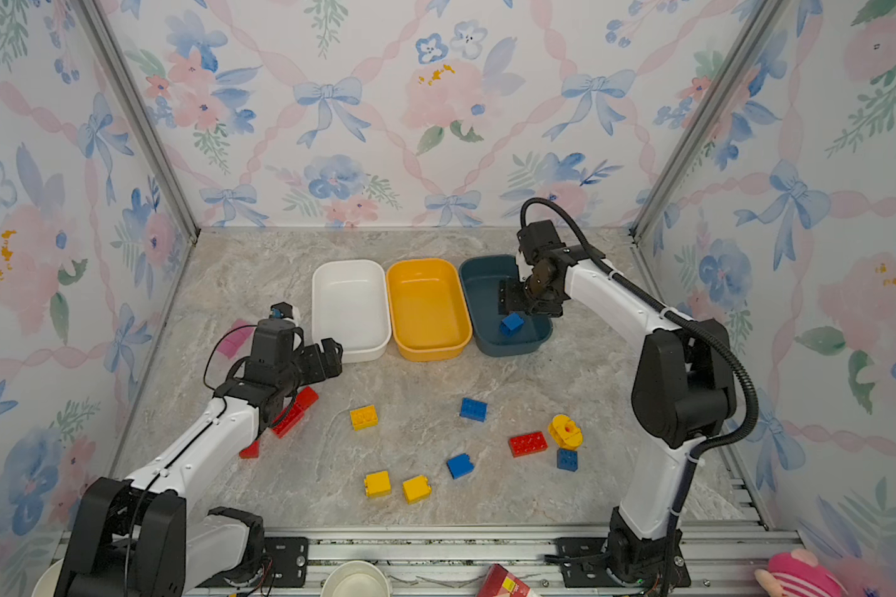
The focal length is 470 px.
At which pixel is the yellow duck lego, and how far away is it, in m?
(562, 429), 0.872 m
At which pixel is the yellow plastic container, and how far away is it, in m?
(428, 304), 1.070 m
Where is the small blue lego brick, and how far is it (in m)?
(567, 459), 0.846 m
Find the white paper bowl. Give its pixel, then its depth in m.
(355, 594), 0.727 m
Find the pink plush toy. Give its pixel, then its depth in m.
(797, 591), 0.679 m
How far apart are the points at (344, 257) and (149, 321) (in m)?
0.47
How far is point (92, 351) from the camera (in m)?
0.85
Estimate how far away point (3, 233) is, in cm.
63.7
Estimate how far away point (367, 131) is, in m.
1.05
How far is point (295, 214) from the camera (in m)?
1.23
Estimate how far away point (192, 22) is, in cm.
86.8
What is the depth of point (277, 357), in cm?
68.8
